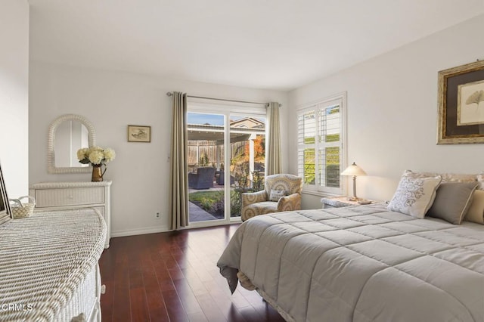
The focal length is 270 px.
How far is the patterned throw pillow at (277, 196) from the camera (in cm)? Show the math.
Edge pixels: (269, 195), (286, 195)
Actual size ≈ 28.9 cm
Size in pixels = 286 − 269 = 17 px
Depth = focal length × actual size ÷ size in pixels = 270 × 28.9 ÷ 17 = 459.0 cm
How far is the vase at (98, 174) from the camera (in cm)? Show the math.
Edge pixels: (98, 164), (98, 182)
Actual size ≈ 25.3 cm
Size in pixels = 182 − 164 = 18 px
Depth = focal length × actual size ÷ size in pixels = 270 × 25.3 ÷ 18 = 379.5 cm
